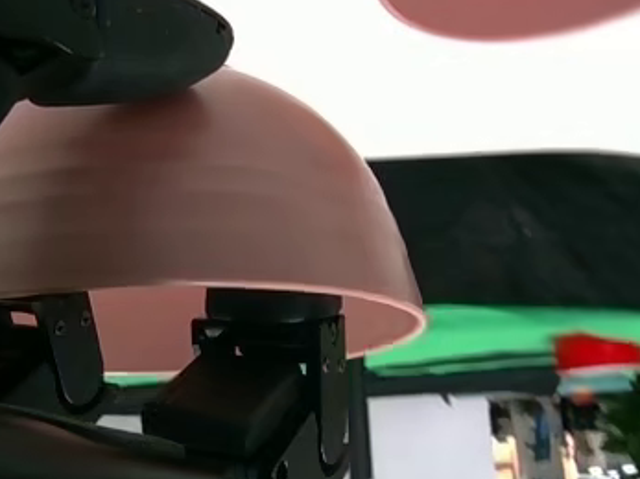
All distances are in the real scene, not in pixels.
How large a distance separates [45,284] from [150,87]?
34mm

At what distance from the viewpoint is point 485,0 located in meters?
0.262

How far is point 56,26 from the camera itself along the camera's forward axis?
0.088m

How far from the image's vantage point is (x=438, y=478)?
216.6 centimetres

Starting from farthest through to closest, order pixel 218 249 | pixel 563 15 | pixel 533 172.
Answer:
pixel 533 172 > pixel 563 15 > pixel 218 249

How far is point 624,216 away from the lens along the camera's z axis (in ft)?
2.771

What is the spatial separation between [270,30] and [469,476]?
205.5cm

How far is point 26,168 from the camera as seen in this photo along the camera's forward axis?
113mm

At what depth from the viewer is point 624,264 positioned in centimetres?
82.5

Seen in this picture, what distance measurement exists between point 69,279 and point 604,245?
805 mm

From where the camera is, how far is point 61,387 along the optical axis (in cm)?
11.9

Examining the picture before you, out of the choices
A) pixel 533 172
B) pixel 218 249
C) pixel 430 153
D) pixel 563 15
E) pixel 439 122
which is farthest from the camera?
pixel 533 172

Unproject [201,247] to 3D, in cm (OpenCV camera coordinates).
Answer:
(-1.8, 0.1, 11.0)

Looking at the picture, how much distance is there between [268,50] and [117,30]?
280 mm

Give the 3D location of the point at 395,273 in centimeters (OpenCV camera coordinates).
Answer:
(1.4, 0.7, 13.7)

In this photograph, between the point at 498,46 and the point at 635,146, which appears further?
the point at 635,146

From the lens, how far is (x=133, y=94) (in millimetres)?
111

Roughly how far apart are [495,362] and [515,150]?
1.708 feet

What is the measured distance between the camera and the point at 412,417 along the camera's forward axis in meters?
2.198

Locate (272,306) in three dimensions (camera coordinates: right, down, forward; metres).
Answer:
(-0.008, 0.012, 0.123)

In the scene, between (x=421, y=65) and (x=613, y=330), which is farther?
(x=613, y=330)

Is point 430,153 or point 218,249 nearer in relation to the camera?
point 218,249

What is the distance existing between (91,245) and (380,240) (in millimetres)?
54
